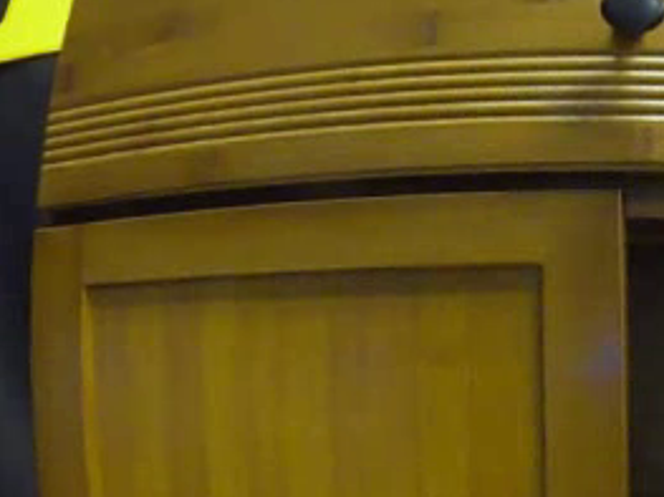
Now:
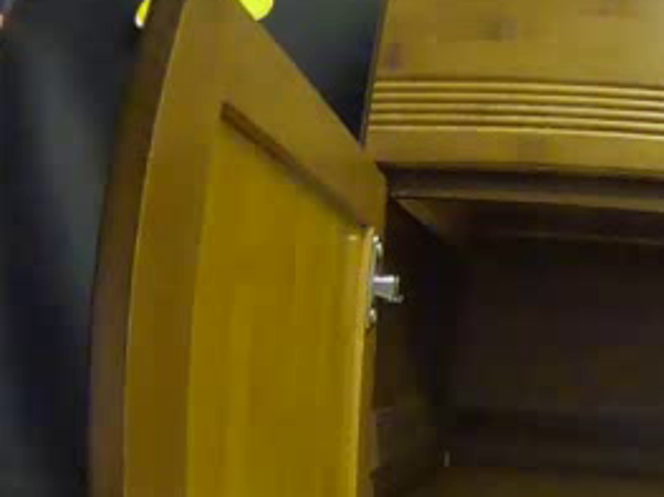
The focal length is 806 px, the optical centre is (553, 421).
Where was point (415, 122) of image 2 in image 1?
[85, 153]
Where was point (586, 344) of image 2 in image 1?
hidden
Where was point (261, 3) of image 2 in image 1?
hidden
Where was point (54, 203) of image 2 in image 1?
out of view
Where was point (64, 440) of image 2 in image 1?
out of view
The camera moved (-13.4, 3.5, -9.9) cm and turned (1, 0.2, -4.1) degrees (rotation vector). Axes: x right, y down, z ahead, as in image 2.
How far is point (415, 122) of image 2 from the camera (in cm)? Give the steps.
Same point in image 1: (85, 153)
Lens distortion: too large to triangulate
Depth: about 42.2 cm
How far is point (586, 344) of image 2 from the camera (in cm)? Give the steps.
Same point in image 1: hidden, so can't triangulate
Depth: about 79.6 cm
